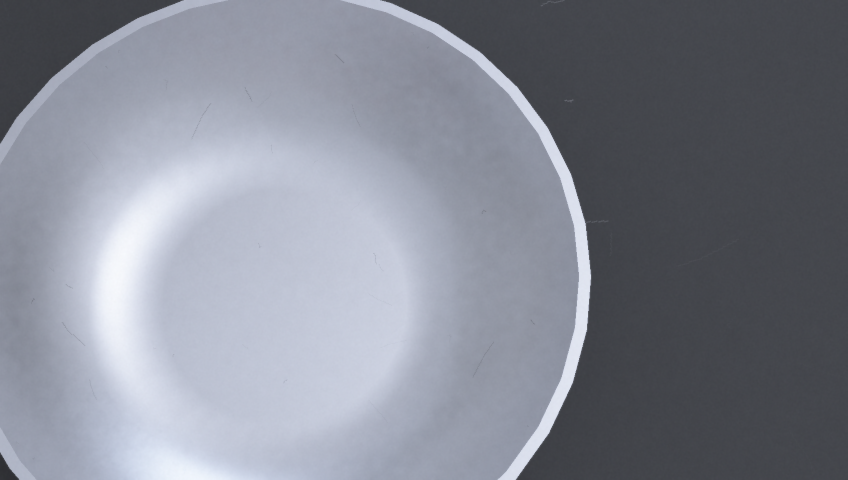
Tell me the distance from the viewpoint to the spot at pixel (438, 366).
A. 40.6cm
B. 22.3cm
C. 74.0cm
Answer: A. 40.6cm
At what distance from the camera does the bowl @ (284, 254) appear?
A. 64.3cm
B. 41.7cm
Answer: B. 41.7cm
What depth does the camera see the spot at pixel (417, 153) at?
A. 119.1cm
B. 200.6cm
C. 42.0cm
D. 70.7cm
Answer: C. 42.0cm
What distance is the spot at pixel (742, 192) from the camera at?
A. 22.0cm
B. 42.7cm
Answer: B. 42.7cm
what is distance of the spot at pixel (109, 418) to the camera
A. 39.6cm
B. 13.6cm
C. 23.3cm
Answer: A. 39.6cm
